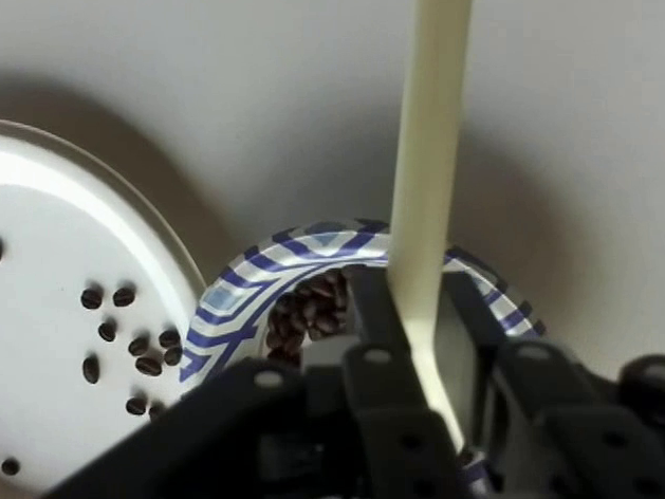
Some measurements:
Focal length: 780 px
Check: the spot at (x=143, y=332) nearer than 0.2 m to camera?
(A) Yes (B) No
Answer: B
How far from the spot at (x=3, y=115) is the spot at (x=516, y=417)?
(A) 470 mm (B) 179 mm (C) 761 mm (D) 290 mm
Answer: D
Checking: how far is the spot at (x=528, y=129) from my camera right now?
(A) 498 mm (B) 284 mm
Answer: B
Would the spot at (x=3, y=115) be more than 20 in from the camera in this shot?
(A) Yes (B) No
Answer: B
